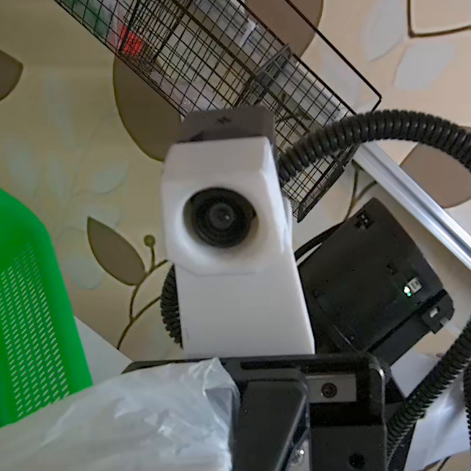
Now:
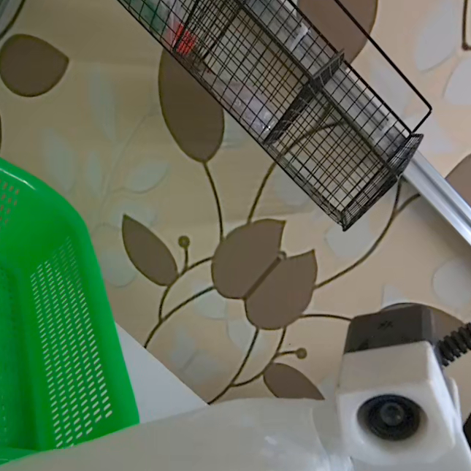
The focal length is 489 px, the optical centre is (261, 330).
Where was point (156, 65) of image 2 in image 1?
[110, 66]
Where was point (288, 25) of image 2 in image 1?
[235, 22]
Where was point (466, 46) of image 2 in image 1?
[412, 33]
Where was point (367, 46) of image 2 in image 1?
[315, 39]
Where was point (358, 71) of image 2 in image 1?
[307, 64]
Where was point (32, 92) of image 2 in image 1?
out of view
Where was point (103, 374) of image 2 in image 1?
[65, 375]
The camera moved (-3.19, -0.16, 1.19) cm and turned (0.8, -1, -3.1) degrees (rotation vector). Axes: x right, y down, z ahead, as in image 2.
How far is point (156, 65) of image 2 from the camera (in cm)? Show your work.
Same point in image 1: (110, 66)
Lens distortion: small, but non-square pixels can throw off triangulation
Depth ≈ 62.5 cm
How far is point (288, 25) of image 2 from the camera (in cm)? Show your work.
Same point in image 1: (235, 22)
Lens distortion: small, but non-square pixels can throw off triangulation
Depth ≈ 55.9 cm
